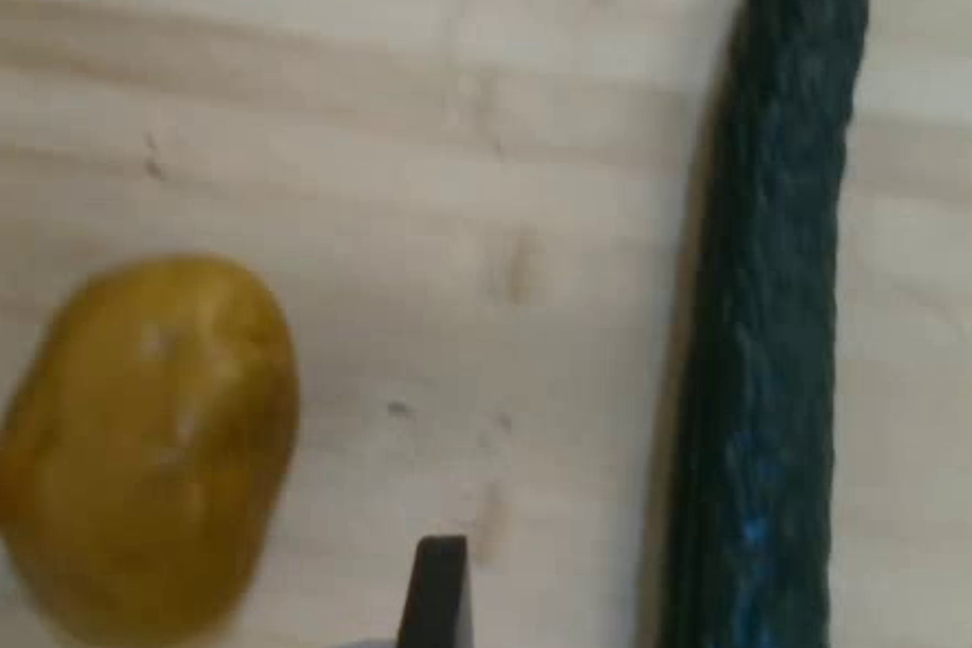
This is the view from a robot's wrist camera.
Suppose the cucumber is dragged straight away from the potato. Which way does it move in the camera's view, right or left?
right
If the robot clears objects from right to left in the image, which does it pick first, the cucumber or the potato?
the cucumber
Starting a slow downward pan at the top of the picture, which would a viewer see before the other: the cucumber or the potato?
the potato
